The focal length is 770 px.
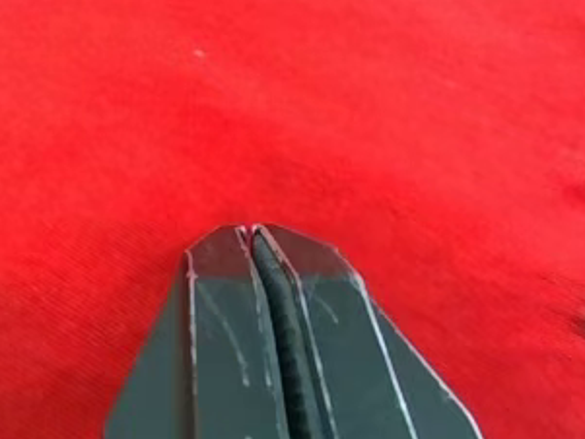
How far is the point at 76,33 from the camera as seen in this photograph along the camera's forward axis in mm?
114

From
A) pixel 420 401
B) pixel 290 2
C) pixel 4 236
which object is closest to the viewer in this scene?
pixel 420 401

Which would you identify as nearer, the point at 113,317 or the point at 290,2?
the point at 113,317

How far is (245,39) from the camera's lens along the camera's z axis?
121 millimetres

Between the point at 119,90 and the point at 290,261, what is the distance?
45 mm

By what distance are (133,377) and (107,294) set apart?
2.5 centimetres

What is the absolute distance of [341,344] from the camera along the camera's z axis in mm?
69

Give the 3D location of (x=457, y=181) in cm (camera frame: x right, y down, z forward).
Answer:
(2.3, -0.6, 11.5)

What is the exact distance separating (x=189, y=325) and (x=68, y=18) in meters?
0.067

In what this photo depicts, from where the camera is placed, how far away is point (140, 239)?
0.314ft

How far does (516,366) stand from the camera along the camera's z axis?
3.89 inches

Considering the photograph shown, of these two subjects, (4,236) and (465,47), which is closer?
(4,236)

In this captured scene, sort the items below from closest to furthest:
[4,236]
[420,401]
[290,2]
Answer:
[420,401]
[4,236]
[290,2]

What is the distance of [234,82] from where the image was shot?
0.377ft

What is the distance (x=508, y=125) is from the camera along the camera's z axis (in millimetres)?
127

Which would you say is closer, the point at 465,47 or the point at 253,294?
the point at 253,294

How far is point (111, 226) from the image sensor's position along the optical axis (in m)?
0.096

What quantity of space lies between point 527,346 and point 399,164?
1.19 inches

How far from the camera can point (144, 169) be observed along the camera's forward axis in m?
0.102

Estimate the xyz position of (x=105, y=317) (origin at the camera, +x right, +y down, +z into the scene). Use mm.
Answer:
(-22, 12, 89)

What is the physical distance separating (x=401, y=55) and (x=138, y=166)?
0.168ft

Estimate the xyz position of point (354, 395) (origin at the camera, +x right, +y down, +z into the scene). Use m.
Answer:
(0.005, 0.014, 0.065)

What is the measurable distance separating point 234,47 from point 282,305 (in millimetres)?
58
